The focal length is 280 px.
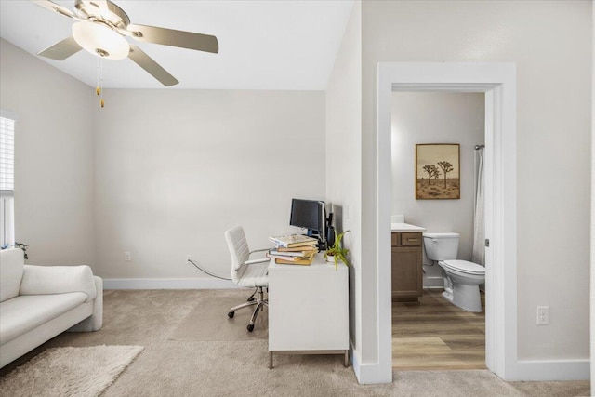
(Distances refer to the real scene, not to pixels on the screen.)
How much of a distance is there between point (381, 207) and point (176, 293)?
2.96 metres

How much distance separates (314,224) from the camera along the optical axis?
296cm

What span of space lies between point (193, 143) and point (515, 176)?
343 cm

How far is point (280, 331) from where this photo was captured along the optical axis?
2062 millimetres

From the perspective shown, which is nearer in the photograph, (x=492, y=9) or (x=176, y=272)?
(x=492, y=9)

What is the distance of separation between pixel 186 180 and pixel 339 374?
290 centimetres

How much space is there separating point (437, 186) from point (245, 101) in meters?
2.72

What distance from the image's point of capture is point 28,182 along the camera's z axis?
2900 mm

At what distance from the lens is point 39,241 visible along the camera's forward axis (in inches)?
119

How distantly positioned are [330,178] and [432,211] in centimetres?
142

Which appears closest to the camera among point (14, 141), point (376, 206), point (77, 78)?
point (376, 206)

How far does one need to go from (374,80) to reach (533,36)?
43.7 inches

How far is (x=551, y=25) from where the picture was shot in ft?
6.23

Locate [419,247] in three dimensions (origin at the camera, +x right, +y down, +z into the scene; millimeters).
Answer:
(1370, 552, 3188)

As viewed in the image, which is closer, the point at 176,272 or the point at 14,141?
the point at 14,141

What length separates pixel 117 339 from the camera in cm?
246

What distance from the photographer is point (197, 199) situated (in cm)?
377

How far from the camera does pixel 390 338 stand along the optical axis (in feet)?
6.15

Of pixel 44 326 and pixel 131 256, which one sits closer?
pixel 44 326

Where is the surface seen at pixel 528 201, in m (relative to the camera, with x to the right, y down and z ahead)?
(1.56, 0.02, 1.92)

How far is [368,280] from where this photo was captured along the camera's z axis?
191cm

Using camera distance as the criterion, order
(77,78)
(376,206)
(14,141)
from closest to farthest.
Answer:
(376,206) < (14,141) < (77,78)

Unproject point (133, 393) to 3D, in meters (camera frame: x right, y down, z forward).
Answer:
(-1.04, 1.24, 1.80)
